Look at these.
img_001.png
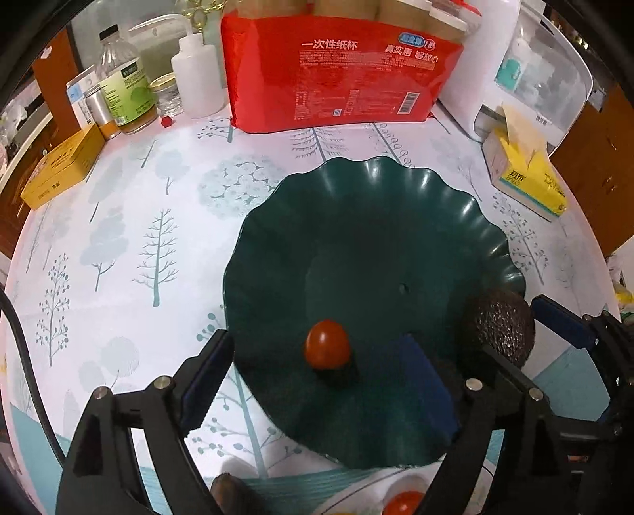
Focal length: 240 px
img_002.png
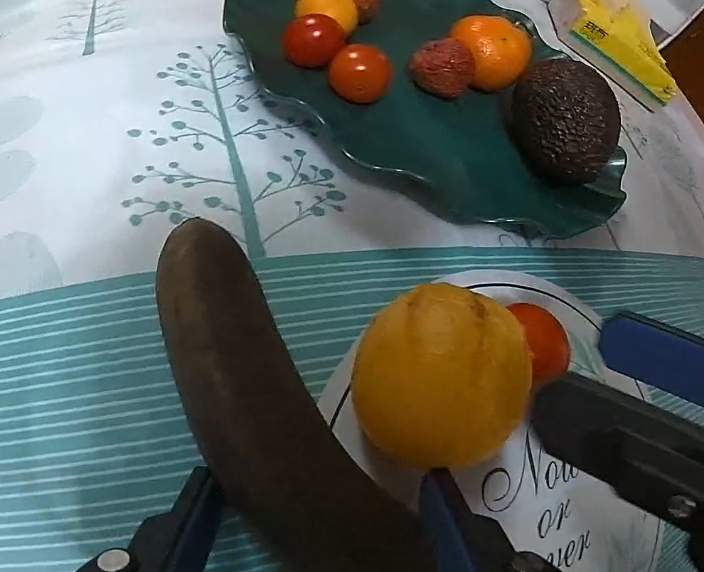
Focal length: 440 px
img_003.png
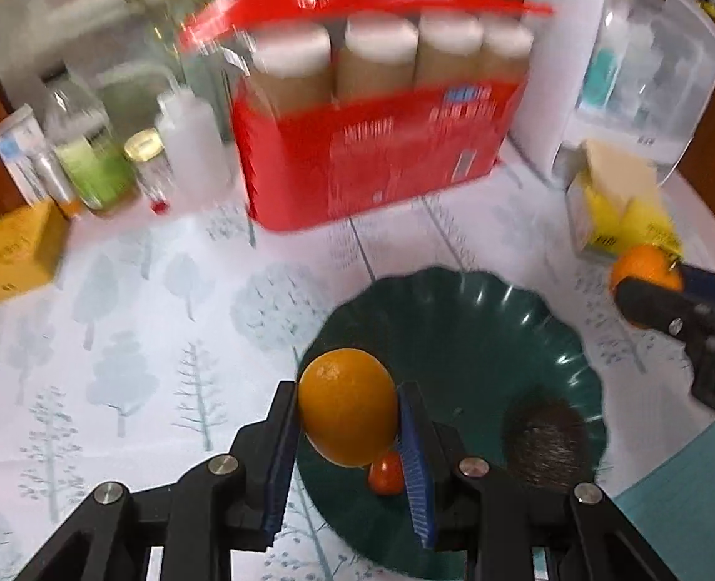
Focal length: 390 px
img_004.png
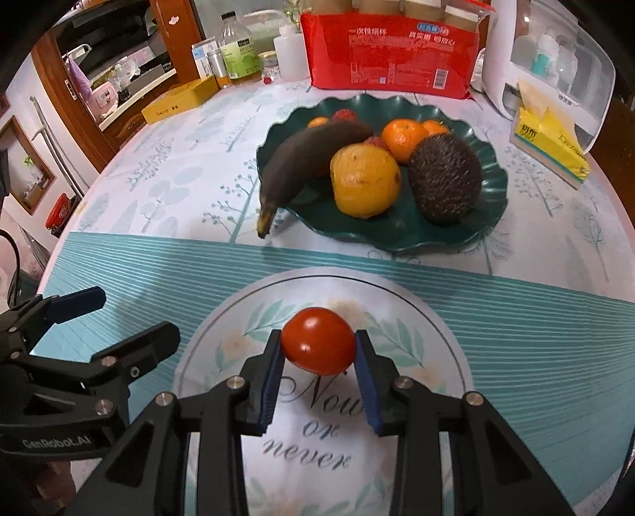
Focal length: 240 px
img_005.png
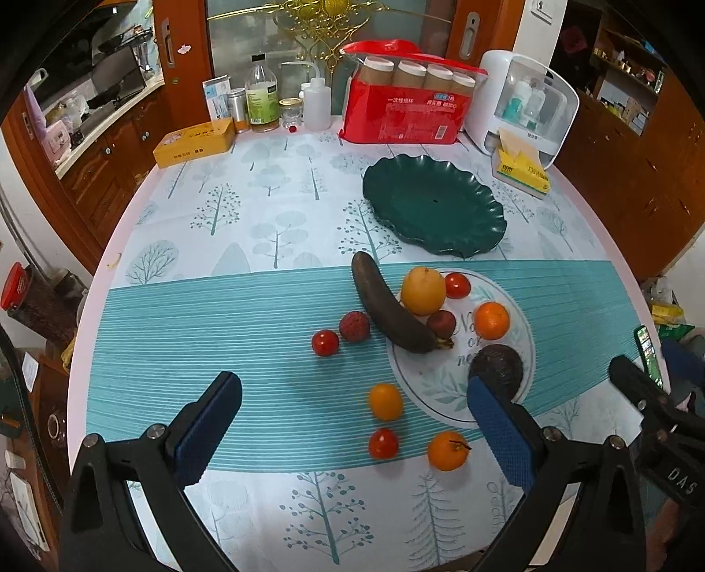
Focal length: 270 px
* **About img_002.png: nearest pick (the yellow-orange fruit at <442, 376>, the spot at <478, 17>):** yellow-orange fruit at <442, 376>
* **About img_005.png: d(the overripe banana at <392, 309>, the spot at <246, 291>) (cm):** 17.2
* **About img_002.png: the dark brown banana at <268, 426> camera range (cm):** 9.9
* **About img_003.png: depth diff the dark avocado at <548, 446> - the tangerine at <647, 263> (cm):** 7.7
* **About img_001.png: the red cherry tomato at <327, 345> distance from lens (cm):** 13.2
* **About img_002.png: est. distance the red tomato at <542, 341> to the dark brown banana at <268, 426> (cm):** 10.1
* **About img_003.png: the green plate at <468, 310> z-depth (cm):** 31.3
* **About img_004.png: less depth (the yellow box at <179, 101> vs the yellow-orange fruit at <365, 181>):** yellow-orange fruit
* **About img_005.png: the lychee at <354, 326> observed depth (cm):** 26.9
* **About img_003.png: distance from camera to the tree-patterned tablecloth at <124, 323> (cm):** 31.2
